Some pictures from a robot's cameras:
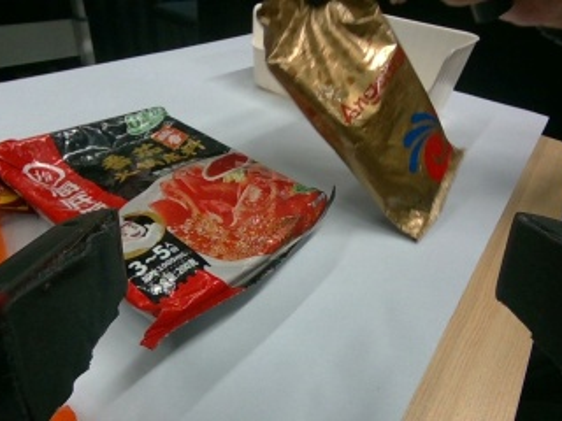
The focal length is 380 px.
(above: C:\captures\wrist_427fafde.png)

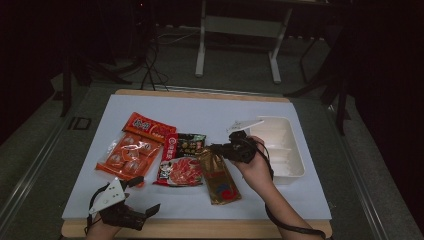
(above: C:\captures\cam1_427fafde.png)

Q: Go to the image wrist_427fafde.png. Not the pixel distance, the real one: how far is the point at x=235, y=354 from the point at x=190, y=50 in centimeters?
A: approximately 53.6 cm
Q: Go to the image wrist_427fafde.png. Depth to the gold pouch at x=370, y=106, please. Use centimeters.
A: approximately 23.9 cm
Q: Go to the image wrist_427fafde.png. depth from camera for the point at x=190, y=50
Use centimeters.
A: approximately 59.6 cm
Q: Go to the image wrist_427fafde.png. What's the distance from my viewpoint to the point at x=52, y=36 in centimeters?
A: approximately 160.7 cm
